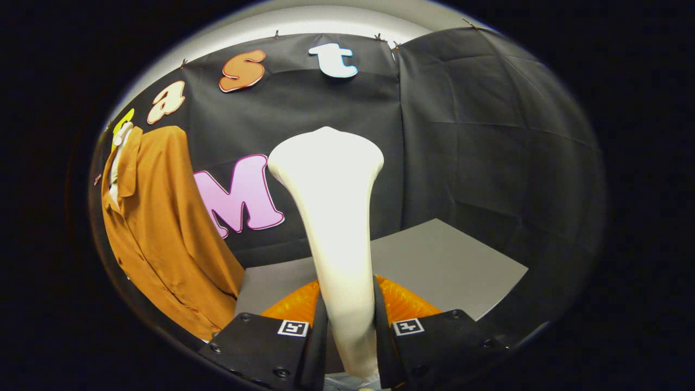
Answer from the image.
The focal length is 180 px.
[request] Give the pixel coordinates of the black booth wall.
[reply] (478, 142)
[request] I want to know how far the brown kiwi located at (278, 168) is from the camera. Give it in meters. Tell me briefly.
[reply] There isn't a brown kiwi in this view.
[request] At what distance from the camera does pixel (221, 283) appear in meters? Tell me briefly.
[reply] 0.230 metres.
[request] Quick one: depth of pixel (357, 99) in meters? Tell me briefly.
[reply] Estimated at 0.657 metres.
